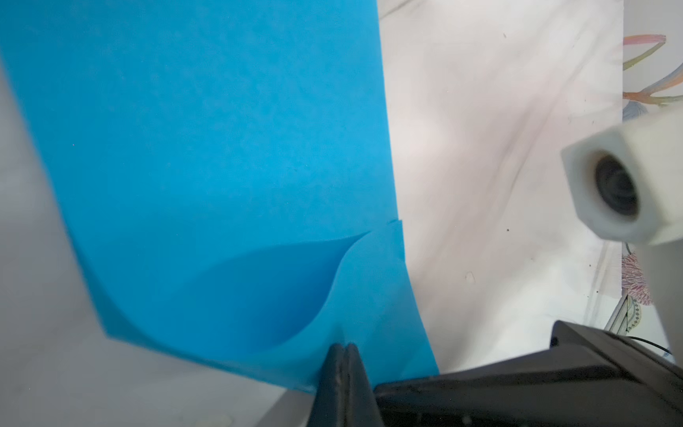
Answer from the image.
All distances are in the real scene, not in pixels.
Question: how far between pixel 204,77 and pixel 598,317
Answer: It's about 48.6 cm.

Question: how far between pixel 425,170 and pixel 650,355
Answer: It's about 10.4 cm.

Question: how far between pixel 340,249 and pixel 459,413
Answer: It's about 6.0 cm.

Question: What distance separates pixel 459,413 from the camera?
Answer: Somewhere near 8.1 cm.

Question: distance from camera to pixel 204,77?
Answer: Estimated at 6.6 cm.

